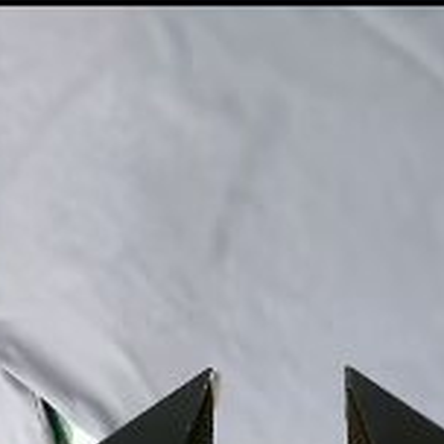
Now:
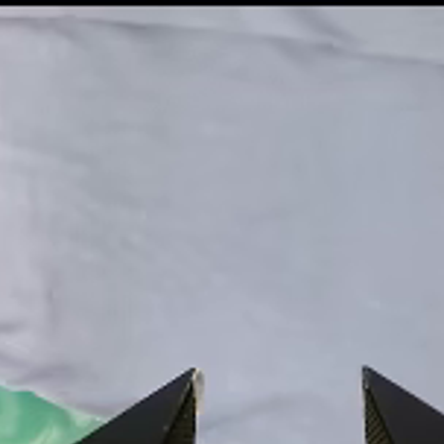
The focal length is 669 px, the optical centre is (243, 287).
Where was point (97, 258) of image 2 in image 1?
[167, 262]
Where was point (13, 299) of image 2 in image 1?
[88, 285]
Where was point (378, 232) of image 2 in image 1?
[439, 286]
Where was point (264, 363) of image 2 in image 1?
[313, 388]
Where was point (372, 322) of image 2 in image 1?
[422, 371]
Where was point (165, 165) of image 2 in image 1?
[237, 185]
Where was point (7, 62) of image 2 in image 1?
[98, 65]
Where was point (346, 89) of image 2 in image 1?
[423, 141]
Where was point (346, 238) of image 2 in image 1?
[406, 286]
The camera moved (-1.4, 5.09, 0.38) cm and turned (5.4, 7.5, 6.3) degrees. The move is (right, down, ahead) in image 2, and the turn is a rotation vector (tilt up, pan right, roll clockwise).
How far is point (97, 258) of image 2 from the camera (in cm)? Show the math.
Same point in image 1: (167, 262)
Lens distortion: small
With the camera's turn undone = (167, 262) rotated by (-5.4, -7.5, -6.3) degrees = (78, 339)
Shift in y = 339 − 258 = 81 px
Pixels from centre = 339 − 287 = 52 px
Depth = (focal length × move down − pixels from centre × move ahead) / shift = (669 × 5.09 − 52 × 0.38) / 81 = (3405.21 − 19.76) / 81 = 3385.45 / 81 = 41.8 cm
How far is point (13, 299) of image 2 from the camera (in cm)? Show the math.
Same point in image 1: (88, 285)
Lens distortion: small
With the camera's turn undone = (88, 285) rotated by (-5.4, -7.5, -6.3) degrees = (-4, 372)
Shift in y = 372 − 299 = 73 px
Pixels from centre = 372 − 287 = 85 px
Depth = (focal length × move down − pixels from centre × move ahead) / shift = (669 × 5.09 − 85 × 0.38) / 73 = (3405.21 − 32.3) / 73 = 3372.91 / 73 = 46.2 cm
